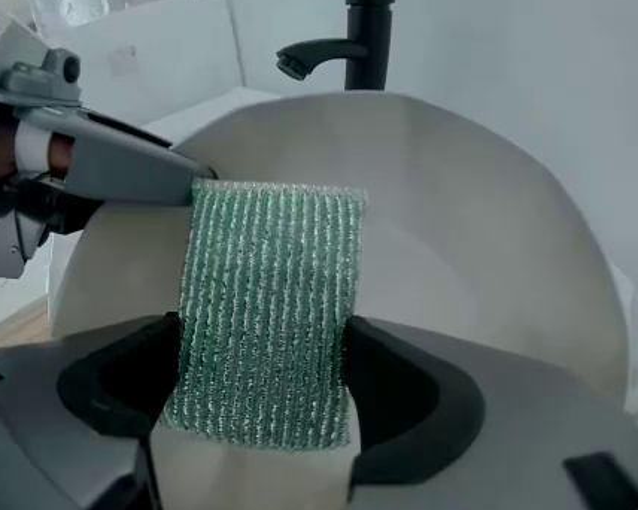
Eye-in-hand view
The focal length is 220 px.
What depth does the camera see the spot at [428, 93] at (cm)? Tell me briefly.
Roughly 21.9 cm.

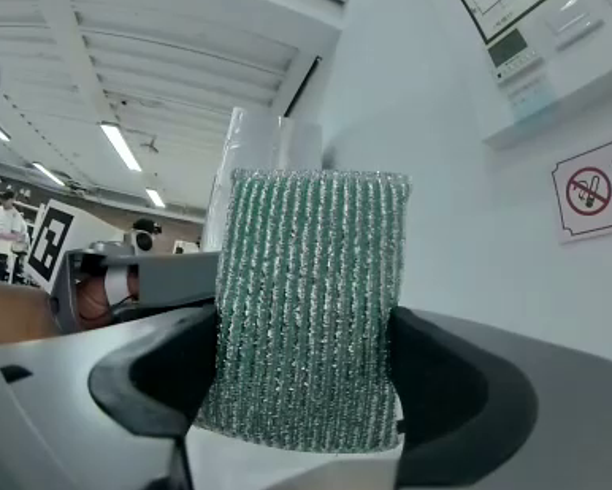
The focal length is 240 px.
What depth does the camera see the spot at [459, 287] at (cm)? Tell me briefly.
Roughly 39.7 cm.

